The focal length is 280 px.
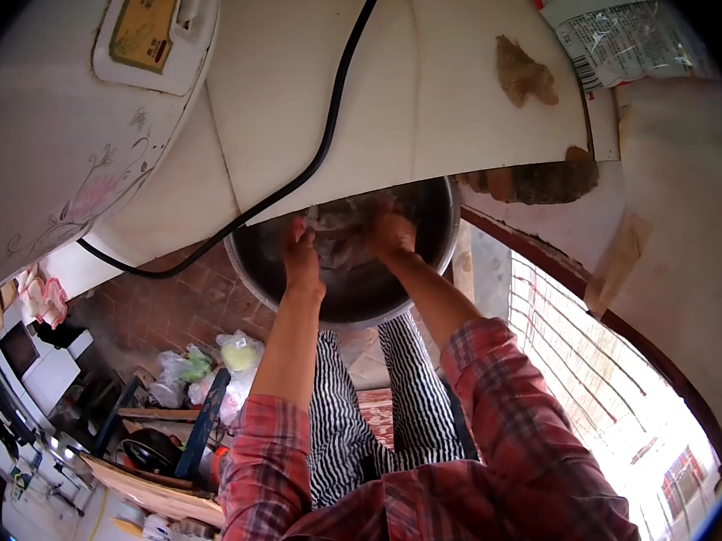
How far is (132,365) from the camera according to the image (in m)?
1.147

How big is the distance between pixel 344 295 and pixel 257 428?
30.7 centimetres

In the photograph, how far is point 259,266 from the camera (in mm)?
476

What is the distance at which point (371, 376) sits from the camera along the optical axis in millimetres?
1176

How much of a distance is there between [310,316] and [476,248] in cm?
81.7

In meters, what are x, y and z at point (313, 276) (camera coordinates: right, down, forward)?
(-0.063, 0.007, 0.365)

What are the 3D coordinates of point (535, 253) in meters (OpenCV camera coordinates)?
(0.293, -0.032, 0.402)

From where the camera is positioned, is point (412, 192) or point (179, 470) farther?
point (179, 470)

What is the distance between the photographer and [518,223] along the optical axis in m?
0.442

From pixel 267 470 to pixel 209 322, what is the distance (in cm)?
98.6

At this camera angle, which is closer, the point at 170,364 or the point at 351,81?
the point at 351,81

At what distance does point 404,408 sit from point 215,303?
0.836 meters

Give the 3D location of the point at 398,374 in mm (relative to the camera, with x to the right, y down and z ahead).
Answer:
(93, 250, 637)

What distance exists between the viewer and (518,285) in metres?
1.087

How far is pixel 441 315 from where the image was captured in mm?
332

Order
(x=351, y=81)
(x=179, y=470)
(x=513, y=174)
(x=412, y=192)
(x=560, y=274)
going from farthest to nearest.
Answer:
(x=179, y=470)
(x=412, y=192)
(x=560, y=274)
(x=513, y=174)
(x=351, y=81)

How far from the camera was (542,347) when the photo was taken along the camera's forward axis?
922mm

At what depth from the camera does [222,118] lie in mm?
151

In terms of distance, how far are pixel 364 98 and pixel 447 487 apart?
31.5cm

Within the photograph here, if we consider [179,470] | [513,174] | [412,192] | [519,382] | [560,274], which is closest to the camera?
[519,382]

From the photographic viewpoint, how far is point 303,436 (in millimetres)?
273

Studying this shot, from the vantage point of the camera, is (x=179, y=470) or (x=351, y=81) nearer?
(x=351, y=81)

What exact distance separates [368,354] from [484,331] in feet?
3.175
